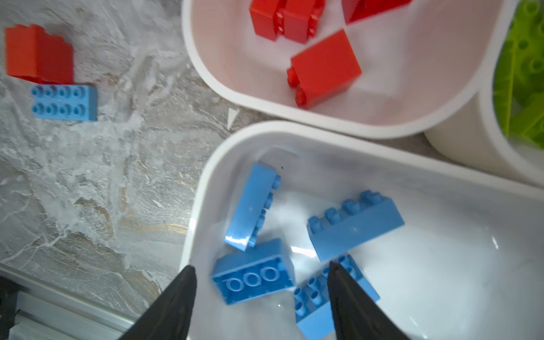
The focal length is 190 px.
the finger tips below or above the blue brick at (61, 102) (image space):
below
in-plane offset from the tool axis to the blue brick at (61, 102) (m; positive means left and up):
(+0.195, +0.055)
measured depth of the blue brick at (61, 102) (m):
0.190
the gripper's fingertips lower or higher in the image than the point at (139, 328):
higher
